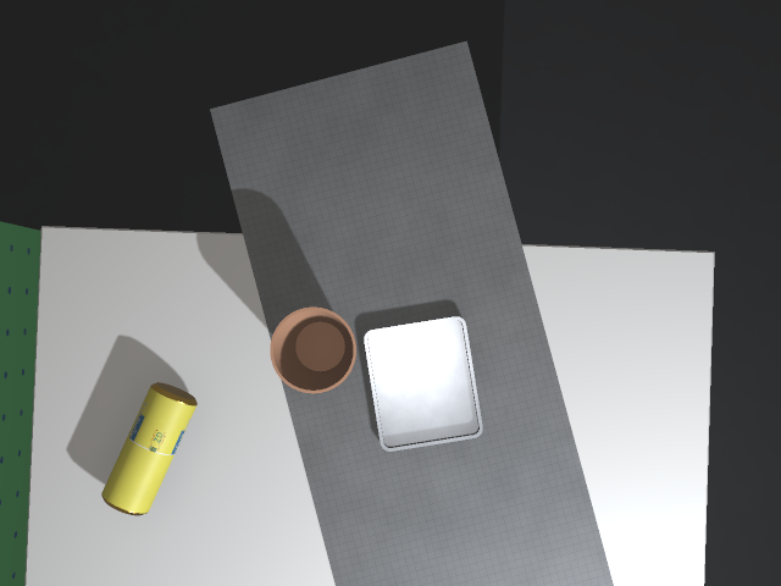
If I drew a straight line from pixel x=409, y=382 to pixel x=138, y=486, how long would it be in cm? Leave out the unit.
31
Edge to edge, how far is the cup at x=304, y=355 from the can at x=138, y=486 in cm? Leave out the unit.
11
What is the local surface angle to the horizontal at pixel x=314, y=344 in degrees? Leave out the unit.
0
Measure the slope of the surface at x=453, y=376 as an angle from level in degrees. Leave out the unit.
0
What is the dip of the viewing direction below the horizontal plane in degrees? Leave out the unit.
89
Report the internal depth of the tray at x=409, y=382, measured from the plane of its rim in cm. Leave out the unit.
1
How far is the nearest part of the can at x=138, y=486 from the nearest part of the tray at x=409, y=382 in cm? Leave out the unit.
19
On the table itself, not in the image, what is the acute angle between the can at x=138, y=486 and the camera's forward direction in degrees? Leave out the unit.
25
